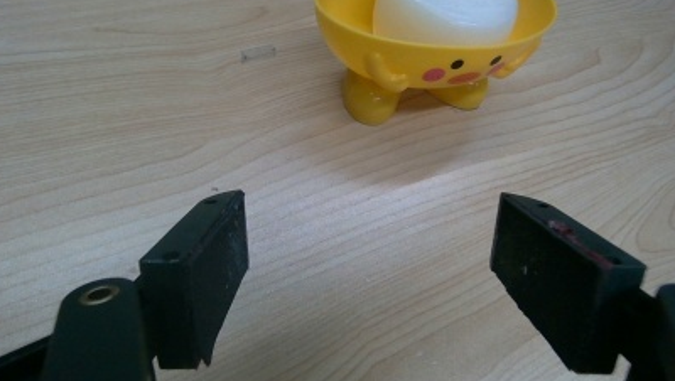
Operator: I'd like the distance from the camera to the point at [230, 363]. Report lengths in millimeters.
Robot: roughly 131 millimeters
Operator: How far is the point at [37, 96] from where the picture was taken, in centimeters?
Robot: roughly 17.2 centimeters
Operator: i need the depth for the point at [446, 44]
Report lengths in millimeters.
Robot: roughly 159 millimeters
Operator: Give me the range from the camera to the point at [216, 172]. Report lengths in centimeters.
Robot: roughly 16.9 centimeters
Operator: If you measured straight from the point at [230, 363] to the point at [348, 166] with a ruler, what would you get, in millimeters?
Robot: roughly 101 millimeters
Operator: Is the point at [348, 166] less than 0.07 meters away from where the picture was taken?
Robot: nope
